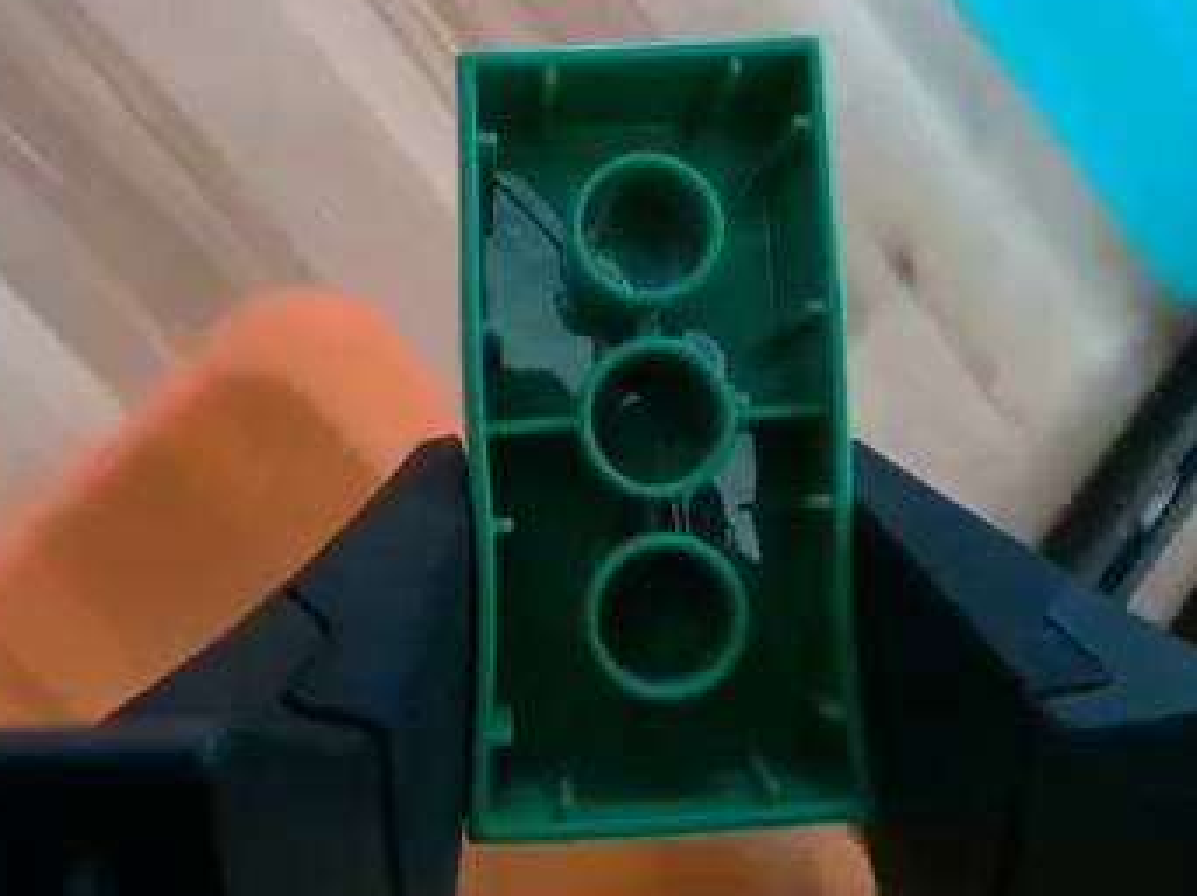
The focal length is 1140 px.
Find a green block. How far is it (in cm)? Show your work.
Location: (656, 309)
Opposite edges: (638, 48), (669, 831)
Apparent size = sqrt((669 - 638)**2 + (831 - 48)**2) = 784 px
True size ~ 6.3 cm
Distance = focal length * true size / apparent size = 1140 * 6.3 / 784 = 9.2 cm
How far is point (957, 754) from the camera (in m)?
0.069
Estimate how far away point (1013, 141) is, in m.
0.351
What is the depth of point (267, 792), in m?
0.048
